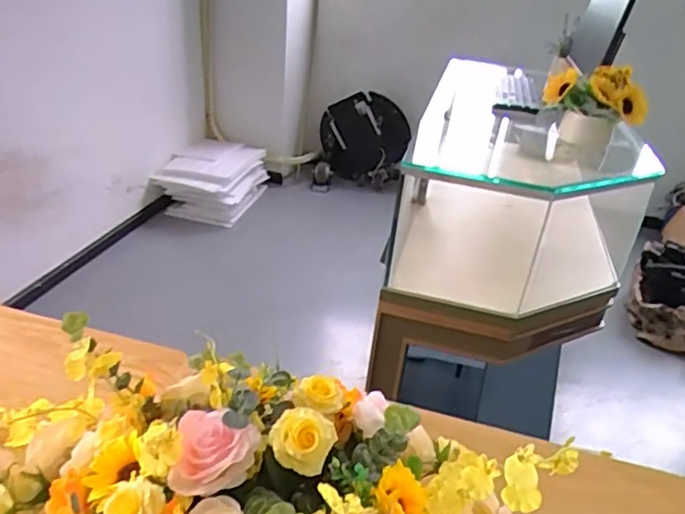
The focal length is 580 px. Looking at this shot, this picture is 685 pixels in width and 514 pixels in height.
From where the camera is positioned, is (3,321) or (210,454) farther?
(3,321)

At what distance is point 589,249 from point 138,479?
53.55 inches

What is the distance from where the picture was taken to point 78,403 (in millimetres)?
693

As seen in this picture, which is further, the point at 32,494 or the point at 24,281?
the point at 24,281

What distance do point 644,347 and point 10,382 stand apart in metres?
2.48

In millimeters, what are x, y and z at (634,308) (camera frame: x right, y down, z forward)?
(1257, 221, 2516)

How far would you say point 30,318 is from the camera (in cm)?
103.8

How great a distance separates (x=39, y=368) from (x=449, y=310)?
813 mm

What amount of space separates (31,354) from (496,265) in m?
1.21

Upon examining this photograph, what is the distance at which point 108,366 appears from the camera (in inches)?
24.58

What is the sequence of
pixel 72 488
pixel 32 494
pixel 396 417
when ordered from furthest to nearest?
pixel 32 494
pixel 72 488
pixel 396 417

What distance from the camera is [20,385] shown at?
89.8cm

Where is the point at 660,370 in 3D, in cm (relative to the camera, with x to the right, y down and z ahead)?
(138.4, 49.4, 254.5)

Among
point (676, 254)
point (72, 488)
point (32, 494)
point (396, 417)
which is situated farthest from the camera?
point (676, 254)

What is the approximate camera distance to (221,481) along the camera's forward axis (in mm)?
552

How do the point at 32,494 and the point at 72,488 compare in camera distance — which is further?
the point at 32,494

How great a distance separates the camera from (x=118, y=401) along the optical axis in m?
0.64

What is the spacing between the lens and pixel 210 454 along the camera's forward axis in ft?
1.83

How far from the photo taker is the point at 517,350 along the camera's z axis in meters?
1.34

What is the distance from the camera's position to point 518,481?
0.50m

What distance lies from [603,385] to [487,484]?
6.130 feet

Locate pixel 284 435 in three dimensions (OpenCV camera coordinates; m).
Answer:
(-0.057, 0.177, 0.577)

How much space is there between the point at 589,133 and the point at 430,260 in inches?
20.09
